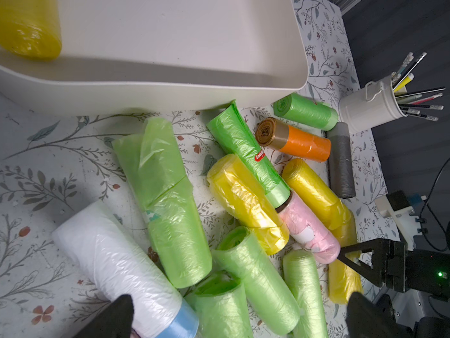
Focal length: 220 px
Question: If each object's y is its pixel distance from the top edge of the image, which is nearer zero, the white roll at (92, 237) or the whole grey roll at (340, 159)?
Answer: The whole grey roll.

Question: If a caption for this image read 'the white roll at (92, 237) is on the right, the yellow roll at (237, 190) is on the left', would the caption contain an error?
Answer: Yes.

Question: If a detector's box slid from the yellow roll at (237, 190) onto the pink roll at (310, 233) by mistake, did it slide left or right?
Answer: Right.

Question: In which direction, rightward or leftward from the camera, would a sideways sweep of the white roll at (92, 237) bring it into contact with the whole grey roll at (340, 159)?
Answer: Rightward.

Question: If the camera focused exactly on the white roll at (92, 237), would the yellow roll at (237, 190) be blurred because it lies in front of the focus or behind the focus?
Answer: Behind the focus.

